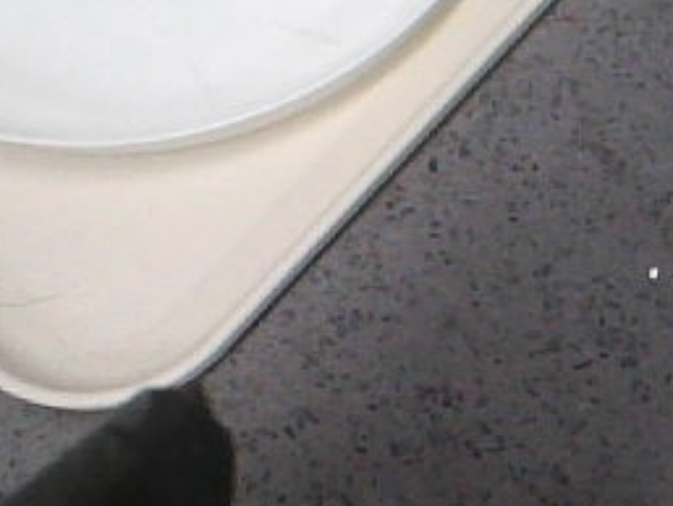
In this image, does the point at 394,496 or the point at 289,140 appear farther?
the point at 289,140

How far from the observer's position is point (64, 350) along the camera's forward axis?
0.911ft

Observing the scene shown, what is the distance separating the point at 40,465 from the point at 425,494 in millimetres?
78

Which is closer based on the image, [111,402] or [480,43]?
[111,402]

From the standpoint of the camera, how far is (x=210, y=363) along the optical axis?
0.894ft

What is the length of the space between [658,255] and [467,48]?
65 mm

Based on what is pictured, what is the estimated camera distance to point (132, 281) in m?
0.28

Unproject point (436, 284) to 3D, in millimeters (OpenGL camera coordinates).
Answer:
(21, -7, -274)

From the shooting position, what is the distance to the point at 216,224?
284 millimetres

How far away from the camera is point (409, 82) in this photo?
0.29 m

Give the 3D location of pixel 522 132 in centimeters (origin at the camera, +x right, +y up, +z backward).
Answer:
(4.1, 2.7, -28.4)

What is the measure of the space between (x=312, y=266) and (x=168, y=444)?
172 millimetres

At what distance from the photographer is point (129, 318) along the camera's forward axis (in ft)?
0.91

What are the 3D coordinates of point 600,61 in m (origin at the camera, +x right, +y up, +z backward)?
(0.060, 0.044, -0.288)

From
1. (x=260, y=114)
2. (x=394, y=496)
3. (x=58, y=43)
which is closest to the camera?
(x=394, y=496)

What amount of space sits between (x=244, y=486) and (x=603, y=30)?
12.9 centimetres

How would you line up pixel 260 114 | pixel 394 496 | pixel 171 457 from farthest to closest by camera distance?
pixel 260 114 > pixel 394 496 > pixel 171 457

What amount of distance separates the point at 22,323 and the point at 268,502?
0.07 metres

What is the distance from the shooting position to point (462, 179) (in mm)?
282

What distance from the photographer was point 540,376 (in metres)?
0.26

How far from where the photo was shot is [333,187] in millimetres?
284

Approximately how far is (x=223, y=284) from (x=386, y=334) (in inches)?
1.43

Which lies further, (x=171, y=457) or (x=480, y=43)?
(x=480, y=43)
